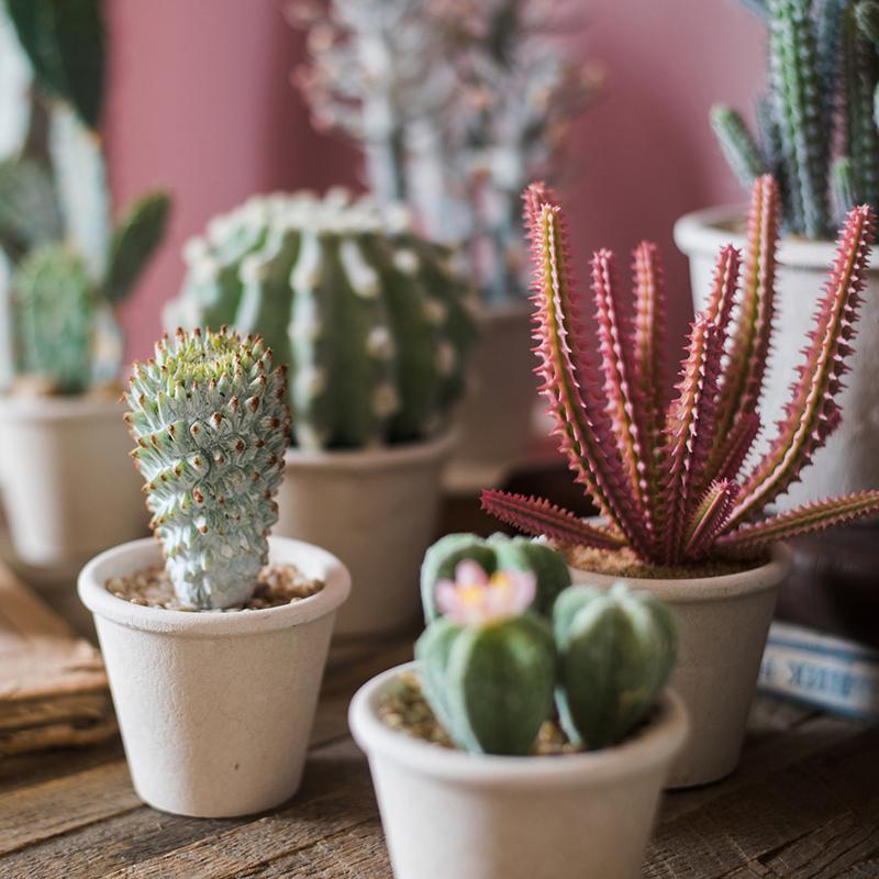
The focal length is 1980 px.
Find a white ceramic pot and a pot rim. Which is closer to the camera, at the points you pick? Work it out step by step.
White ceramic pot: at (213, 685), depth: about 59.8 cm
Pot rim: at (507, 766), depth: about 49.6 cm
Depths: 49.6 < 59.8
Answer: pot rim
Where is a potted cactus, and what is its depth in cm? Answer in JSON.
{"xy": [211, 588], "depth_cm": 60.9}
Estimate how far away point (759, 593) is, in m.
0.61
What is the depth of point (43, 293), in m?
0.88
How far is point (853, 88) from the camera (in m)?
0.68
